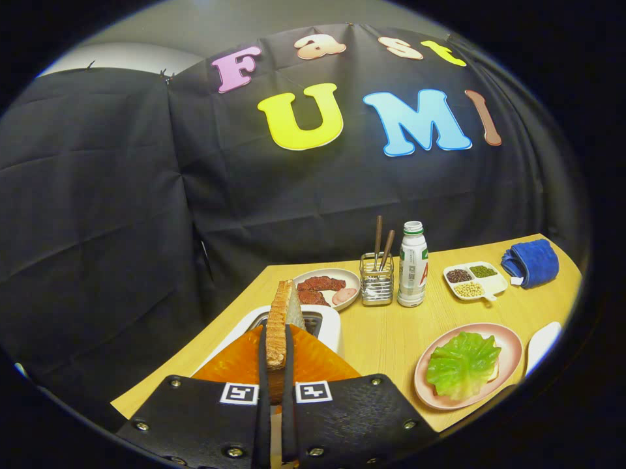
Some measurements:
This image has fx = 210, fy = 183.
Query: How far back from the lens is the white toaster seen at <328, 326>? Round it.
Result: 19cm
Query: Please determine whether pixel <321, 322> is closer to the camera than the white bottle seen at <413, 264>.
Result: yes
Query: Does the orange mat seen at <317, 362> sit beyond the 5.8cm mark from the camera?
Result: yes
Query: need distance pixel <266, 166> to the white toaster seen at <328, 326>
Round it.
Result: 74cm
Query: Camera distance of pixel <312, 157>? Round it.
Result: 74cm
